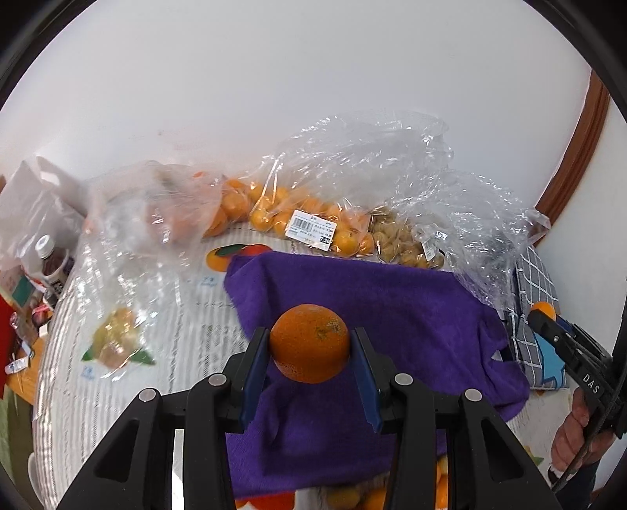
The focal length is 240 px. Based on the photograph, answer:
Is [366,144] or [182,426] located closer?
[182,426]

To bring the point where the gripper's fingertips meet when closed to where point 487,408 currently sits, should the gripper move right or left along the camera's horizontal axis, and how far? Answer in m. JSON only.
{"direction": "right", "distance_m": 0.059}

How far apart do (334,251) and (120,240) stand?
24.8cm

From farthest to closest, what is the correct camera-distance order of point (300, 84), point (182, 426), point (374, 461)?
1. point (300, 84)
2. point (374, 461)
3. point (182, 426)

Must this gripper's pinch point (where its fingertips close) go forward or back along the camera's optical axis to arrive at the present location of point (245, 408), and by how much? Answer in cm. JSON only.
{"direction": "back", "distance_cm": 6.2}

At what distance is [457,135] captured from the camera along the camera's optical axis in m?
0.316

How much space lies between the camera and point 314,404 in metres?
0.186

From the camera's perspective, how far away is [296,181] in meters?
0.297

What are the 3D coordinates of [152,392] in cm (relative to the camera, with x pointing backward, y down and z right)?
(-6.4, 4.2, -5.5)

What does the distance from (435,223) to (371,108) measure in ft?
0.632

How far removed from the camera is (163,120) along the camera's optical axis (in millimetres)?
254

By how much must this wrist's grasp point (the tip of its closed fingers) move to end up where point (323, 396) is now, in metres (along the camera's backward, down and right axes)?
(-0.062, 0.074, 0.012)

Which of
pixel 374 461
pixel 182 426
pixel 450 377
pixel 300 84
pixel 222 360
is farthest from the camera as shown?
pixel 300 84

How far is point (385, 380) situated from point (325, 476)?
115 mm

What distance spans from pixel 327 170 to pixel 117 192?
0.860 feet

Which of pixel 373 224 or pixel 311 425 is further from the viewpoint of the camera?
pixel 373 224

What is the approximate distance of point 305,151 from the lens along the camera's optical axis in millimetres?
285

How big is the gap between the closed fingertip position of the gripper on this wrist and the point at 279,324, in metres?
0.024

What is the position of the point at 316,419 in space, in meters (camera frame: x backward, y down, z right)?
(-0.178, 0.125, 0.006)

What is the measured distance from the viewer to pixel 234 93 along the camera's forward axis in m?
0.250

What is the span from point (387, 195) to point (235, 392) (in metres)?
0.327

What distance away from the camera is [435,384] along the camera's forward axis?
219mm

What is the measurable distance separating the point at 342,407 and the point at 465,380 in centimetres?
16.3

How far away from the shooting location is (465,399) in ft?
0.199

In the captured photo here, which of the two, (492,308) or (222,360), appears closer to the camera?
(222,360)

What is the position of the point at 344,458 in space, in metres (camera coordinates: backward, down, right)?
(-0.157, 0.157, 0.029)

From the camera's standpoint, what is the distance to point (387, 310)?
0.271 m
